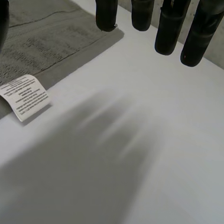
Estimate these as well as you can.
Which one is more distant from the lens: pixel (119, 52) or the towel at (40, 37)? Pixel (119, 52)
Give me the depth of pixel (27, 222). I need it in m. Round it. 0.14m
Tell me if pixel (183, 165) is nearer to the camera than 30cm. Yes
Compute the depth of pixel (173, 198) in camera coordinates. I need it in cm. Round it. 21cm
